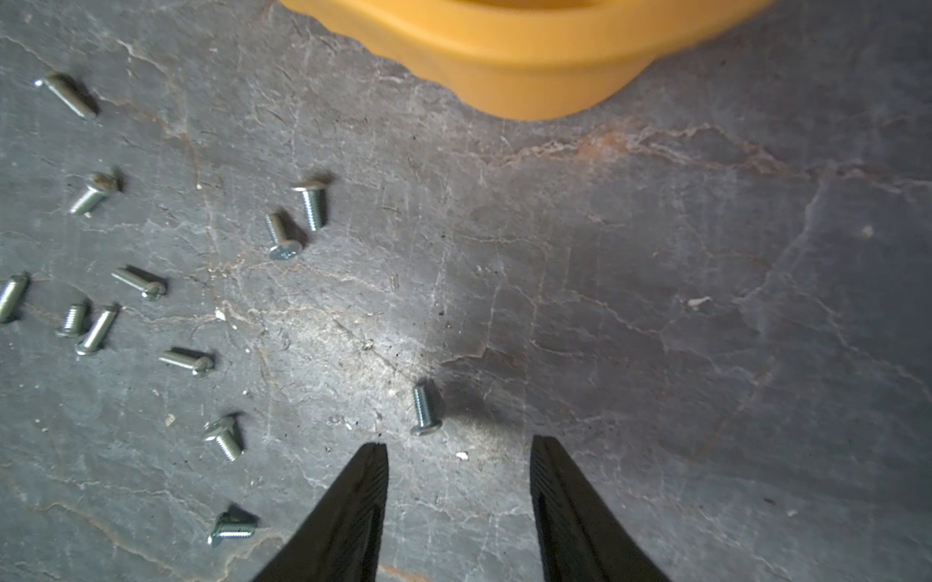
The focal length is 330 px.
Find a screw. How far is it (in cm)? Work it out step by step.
Location: (89, 344)
Endpoints: (82, 355), (117, 307)
Apparent size = sqrt((117 - 82)**2 + (355 - 307)**2) = 59 px
Physical size ~ 2.5 cm
Depth = focal length * physical size / apparent size = 330 * 2.5 / 59 = 14.0 cm
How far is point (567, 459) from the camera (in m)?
0.086
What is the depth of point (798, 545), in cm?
10.9
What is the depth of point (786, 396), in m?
0.104
